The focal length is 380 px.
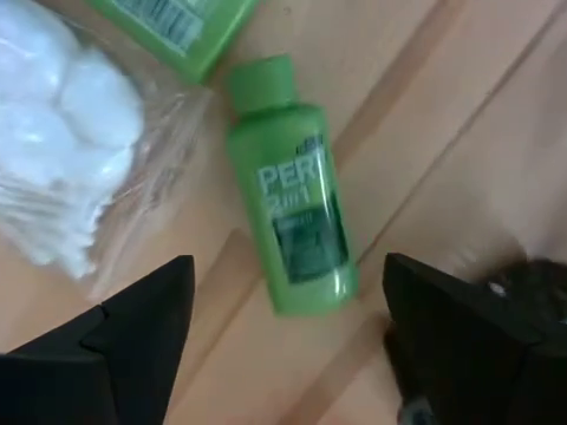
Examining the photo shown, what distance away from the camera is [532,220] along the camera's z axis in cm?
19.1

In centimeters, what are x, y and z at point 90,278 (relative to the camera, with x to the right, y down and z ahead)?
(-8.2, 2.8, 15.8)

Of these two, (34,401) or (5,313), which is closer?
(34,401)

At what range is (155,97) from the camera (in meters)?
0.140

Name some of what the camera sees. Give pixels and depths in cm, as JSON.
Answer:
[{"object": "white packet", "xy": [15, 130], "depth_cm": 12.0}]

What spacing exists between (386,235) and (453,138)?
5.1 centimetres

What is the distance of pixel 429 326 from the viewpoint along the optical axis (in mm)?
89

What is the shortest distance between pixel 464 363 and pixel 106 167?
121 millimetres

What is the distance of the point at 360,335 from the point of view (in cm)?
19.4

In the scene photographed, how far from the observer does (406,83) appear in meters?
0.158

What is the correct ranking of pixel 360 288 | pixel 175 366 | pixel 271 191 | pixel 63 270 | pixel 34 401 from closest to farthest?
1. pixel 34 401
2. pixel 175 366
3. pixel 271 191
4. pixel 63 270
5. pixel 360 288

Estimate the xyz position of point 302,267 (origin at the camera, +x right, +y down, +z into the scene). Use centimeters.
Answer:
(0.7, 2.0, 13.9)

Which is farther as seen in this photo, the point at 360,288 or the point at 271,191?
the point at 360,288

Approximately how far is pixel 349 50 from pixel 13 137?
0.124 m

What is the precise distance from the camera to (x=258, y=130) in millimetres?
127

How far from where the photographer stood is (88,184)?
0.434 feet

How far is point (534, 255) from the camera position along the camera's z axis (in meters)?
0.198
